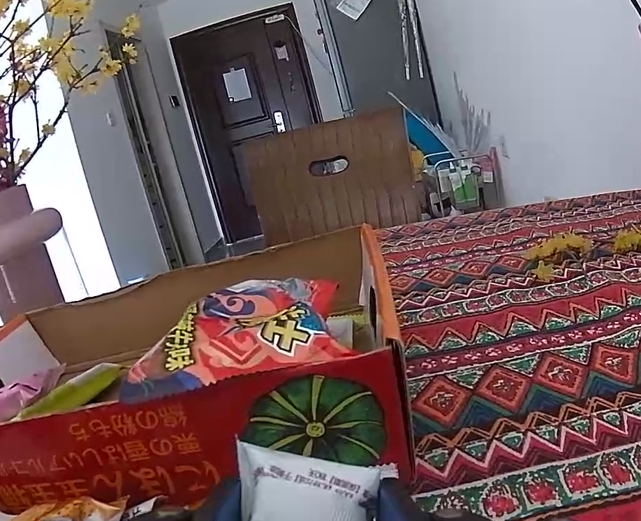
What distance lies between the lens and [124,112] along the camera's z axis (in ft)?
11.17

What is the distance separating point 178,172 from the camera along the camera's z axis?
4.02m

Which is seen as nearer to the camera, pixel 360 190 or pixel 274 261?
pixel 274 261

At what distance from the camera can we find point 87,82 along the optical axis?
2.252ft

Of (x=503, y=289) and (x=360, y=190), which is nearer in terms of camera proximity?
(x=503, y=289)

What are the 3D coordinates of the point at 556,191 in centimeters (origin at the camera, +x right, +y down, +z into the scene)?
(67.8, -22.4, 139.3)

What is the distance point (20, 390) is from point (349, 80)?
9.671 ft

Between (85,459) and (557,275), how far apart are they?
372 mm

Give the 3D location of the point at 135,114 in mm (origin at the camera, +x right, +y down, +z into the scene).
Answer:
(-1341, -1131, 3585)

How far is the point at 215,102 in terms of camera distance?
4.69m

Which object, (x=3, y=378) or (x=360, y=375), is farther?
(x=3, y=378)

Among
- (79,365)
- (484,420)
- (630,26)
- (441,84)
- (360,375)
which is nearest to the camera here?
(360,375)

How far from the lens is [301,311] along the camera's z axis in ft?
0.73

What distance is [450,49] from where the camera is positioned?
7.555 ft

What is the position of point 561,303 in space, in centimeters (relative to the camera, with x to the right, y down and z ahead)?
(17.5, 2.5, 35.1)

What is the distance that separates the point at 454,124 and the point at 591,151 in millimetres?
1543

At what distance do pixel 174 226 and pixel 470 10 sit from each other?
2746mm

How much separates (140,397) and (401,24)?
10.124ft

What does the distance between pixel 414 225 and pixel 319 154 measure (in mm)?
594

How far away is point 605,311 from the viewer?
1.055 feet

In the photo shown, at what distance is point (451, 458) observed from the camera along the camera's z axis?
0.22 meters

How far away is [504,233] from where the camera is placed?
0.57 meters

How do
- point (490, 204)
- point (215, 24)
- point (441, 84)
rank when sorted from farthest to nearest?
1. point (215, 24)
2. point (441, 84)
3. point (490, 204)
